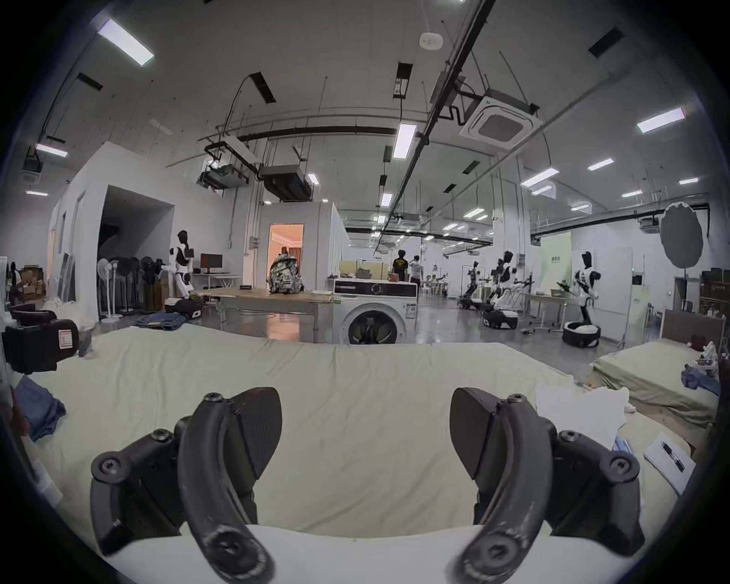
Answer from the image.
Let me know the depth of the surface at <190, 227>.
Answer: 4.08m, roughly.
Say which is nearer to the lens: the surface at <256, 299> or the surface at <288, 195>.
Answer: It's the surface at <256, 299>.
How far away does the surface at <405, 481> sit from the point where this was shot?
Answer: Roughly 0.26m from the viewpoint.
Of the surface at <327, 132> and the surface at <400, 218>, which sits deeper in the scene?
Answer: The farther one is the surface at <400, 218>.
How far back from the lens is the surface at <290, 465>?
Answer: Somewhere near 0.28m.
